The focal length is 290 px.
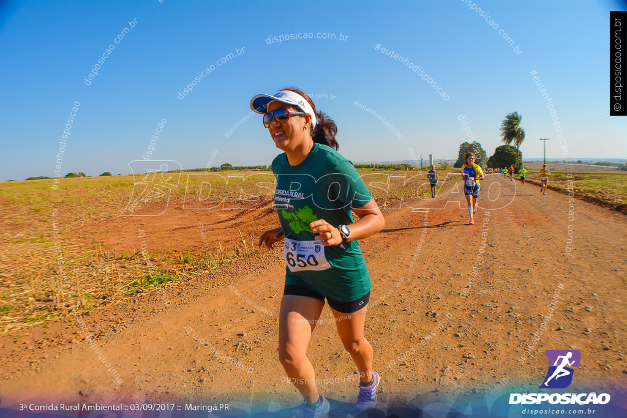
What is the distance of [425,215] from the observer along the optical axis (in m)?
10.1

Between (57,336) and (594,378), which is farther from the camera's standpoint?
(57,336)

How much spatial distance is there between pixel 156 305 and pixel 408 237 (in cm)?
569

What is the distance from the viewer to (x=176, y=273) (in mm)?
5379

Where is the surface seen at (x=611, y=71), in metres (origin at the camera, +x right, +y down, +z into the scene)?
(4.52, -2.08, 4.38)

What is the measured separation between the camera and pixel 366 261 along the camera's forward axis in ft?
19.2

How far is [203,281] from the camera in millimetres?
5113

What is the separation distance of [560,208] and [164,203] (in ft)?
66.3

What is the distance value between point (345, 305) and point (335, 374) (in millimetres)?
1074

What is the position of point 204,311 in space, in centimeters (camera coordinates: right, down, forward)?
(-150, 141, 399)

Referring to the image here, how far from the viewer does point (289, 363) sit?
1.83 metres

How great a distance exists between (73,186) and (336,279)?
2688 cm

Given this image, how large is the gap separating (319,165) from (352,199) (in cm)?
31

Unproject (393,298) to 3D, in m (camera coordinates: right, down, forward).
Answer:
(1.13, 1.27, 4.11)

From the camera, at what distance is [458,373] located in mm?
2518

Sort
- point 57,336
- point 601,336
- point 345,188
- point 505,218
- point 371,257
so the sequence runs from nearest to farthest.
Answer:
point 345,188 → point 601,336 → point 57,336 → point 371,257 → point 505,218

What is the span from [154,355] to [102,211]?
13999mm

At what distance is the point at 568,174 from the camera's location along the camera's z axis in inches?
1017

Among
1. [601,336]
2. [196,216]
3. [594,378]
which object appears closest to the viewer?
[594,378]

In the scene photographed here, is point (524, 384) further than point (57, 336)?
No

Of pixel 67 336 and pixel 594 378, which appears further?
pixel 67 336

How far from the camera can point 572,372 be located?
239 centimetres

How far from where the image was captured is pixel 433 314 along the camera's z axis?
3.54 meters
